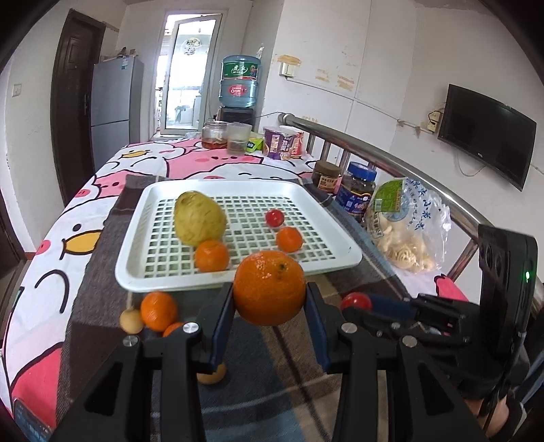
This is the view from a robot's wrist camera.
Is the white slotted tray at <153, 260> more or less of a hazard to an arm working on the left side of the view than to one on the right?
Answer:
more
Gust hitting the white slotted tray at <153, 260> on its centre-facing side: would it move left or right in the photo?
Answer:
left
